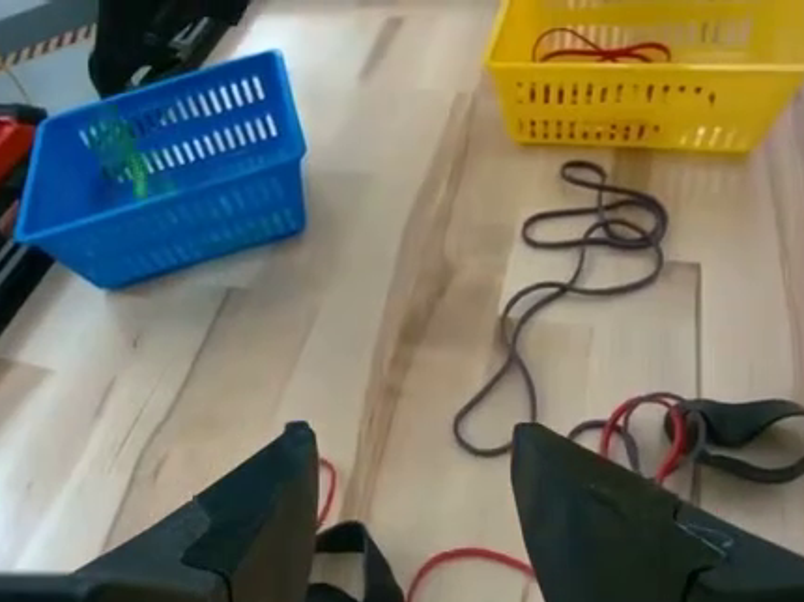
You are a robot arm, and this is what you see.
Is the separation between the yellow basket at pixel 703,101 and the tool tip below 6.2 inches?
No.

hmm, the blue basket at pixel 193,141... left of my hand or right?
Left.

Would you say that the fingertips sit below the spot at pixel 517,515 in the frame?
No.

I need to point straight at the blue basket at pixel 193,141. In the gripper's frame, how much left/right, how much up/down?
Left: 4.7 inches, up: 1.7 inches.

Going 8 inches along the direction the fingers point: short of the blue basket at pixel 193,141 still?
Yes.

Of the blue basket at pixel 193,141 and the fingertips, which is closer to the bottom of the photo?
The fingertips.

